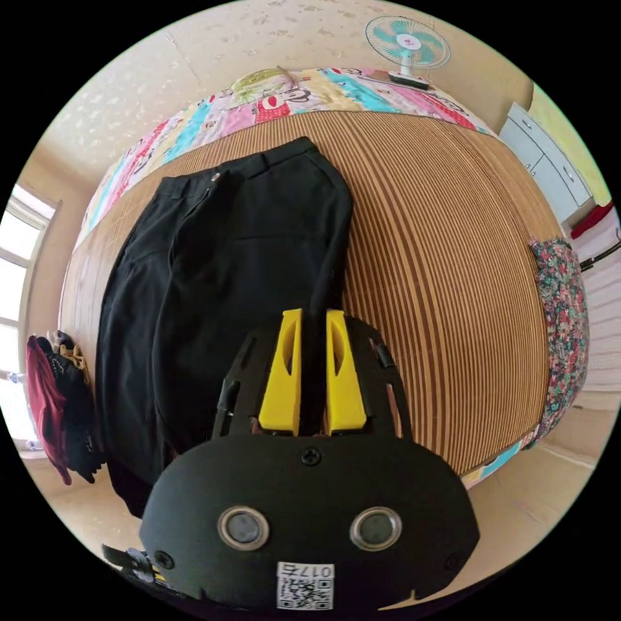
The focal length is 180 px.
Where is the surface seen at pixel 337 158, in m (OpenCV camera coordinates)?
(0.042, -0.249, 0.220)

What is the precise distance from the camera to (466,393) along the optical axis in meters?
0.154

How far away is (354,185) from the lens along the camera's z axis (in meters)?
0.207

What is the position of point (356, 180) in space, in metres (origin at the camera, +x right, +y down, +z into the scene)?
(0.063, -0.191, 0.208)

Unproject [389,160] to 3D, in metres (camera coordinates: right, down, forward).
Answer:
(0.124, -0.248, 0.210)

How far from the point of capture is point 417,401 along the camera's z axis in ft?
0.532

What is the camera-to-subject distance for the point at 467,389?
0.508 ft

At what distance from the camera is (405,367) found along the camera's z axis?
0.551ft

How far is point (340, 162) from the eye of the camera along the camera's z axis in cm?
21.8

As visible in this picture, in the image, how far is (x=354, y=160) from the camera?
0.705 feet

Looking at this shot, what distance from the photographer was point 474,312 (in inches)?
6.53

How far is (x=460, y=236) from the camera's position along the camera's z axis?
181mm
